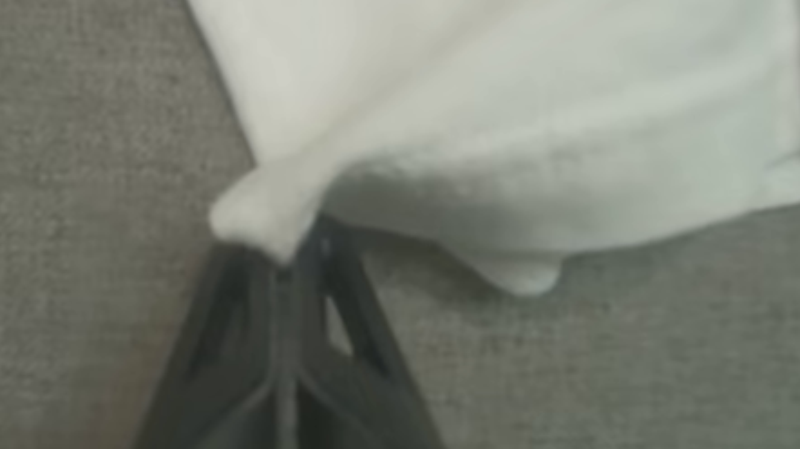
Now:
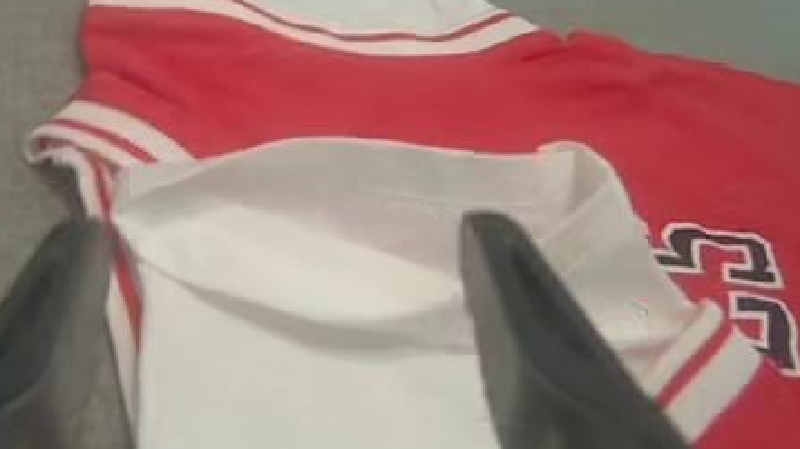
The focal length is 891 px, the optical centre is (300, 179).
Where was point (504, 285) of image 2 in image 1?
on the gripper
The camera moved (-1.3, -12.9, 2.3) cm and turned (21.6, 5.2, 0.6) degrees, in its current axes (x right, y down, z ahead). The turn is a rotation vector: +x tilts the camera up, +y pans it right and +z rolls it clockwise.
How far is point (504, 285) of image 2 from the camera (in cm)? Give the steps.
Match in image 1: it moves with the camera, so can't triangulate
Depth by eye ≈ 9.1 cm
